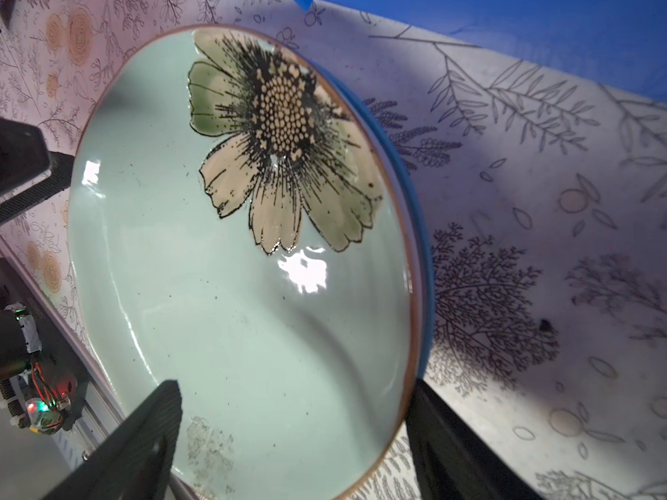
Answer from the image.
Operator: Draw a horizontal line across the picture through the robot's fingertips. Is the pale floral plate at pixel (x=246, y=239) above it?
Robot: Yes.
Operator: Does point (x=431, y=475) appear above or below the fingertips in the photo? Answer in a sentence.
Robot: In the photo, point (x=431, y=475) is below the fingertips.
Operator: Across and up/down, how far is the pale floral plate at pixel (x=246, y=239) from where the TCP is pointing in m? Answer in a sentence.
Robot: Translate 0.019 m left and 0.024 m up.
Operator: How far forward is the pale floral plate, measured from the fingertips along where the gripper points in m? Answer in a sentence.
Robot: I'd say 0.055 m.
